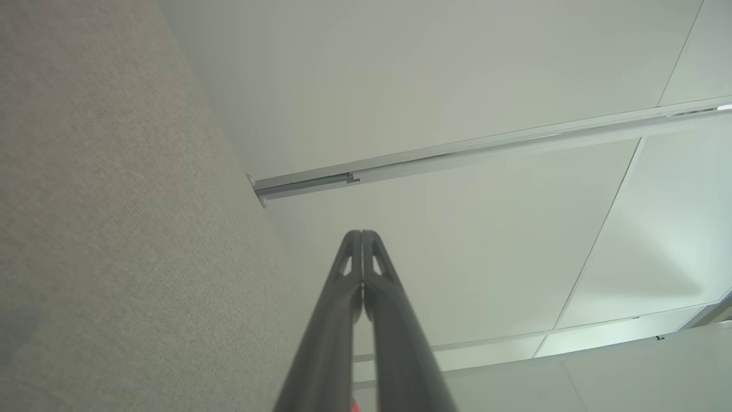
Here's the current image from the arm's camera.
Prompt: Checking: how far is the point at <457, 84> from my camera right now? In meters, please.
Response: 0.585

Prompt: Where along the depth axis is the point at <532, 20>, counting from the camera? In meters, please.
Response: 0.510

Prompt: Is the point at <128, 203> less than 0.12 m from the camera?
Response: no

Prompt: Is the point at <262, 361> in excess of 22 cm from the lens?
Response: yes

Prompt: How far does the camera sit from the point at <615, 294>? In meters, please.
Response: 1.004

